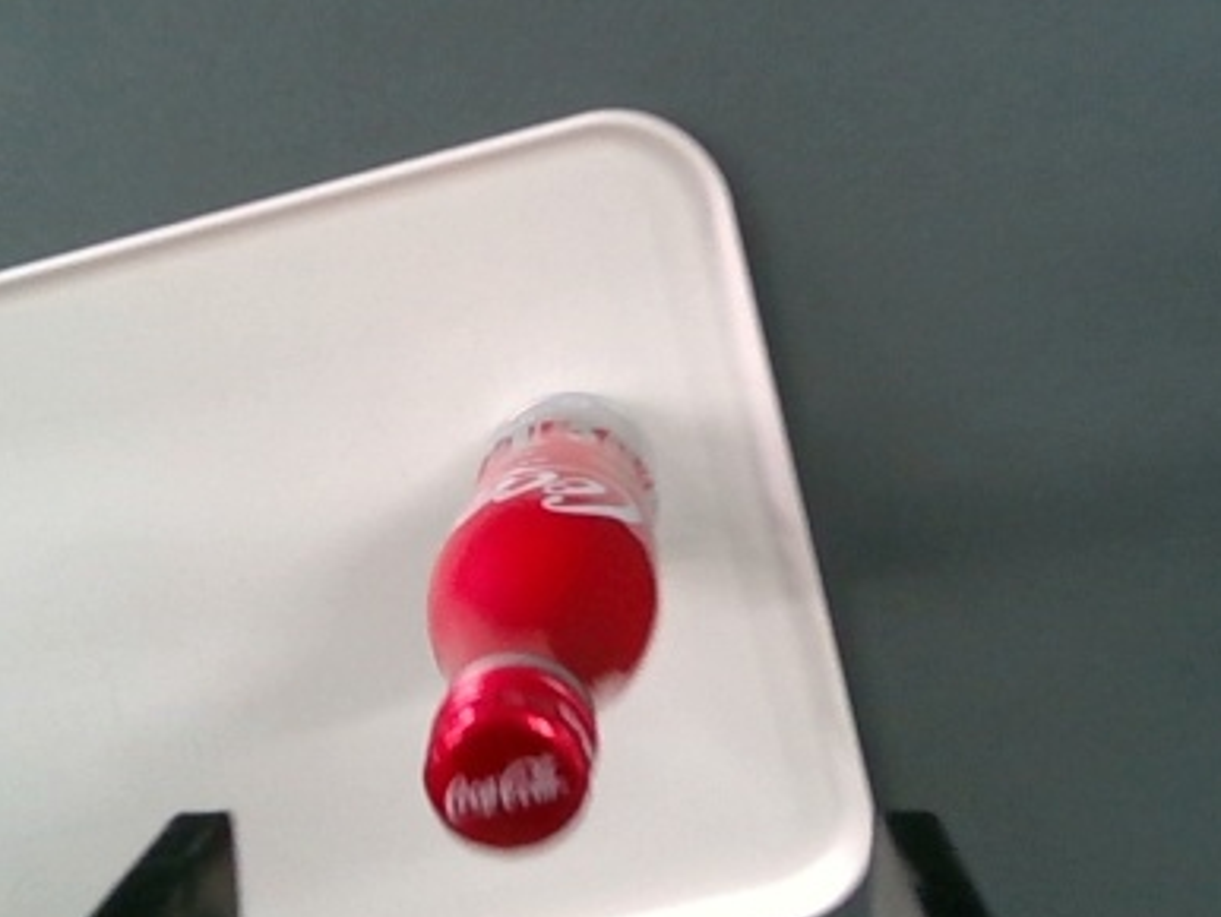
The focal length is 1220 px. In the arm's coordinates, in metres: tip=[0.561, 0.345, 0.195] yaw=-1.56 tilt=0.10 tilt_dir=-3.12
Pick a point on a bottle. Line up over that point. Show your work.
Bottle: pixel (545, 586)
Going straight down, the gripper lands at: (550, 772)
Gap right in the image ~ -0.004 m
Gap up in the image ~ 0.009 m
Image right, in the arm's axes = (cos(yaw), sin(yaw)) = (cos(-1.56), sin(-1.56)) = (0.011, -1.000)
Image up, in the arm's axes = (-sin(yaw), cos(yaw)) = (1.000, 0.011)
Move = gap right * image right + gap up * image up = -0.004 * (0.011, -1.000) + 0.009 * (1.000, 0.011) = (0.009, 0.004) m
Target = tip + move = (0.561, 0.345) + (0.009, 0.004) = (0.570, 0.349) m
Distance to move = sqrt(0.009**2 + 0.004**2) = 0.010 m
Lined up before the move (within 0.02 m)? 0.010 < 0.02, so yes
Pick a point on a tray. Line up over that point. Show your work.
Tray: pixel (17, 567)
Going straight down, the gripper lands at: (550, 772)
Gap right in the image ~ -0.166 m
Gap up in the image ~ -0.028 m (measured parallel to the ground, though from here the point appears above the landing spot)
Image right, in the arm's axes = (cos(yaw), sin(yaw)) = (cos(-1.56), sin(-1.56)) = (0.011, -1.000)
Image up, in the arm's axes = (-sin(yaw), cos(yaw)) = (1.000, 0.011)
Move = gap right * image right + gap up * image up = -0.166 * (0.011, -1.000) + (-0.028) * (1.000, 0.011) = (-0.030, 0.166) m
Target = tip + move = (0.561, 0.345) + (-0.030, 0.166) = (0.531, 0.511) m
Distance to move = sqrt((-0.030)**2 + 0.166**2) = 0.169 m
Lined up before the move (within 0.02 m)? 0.169 >= 0.02, so no
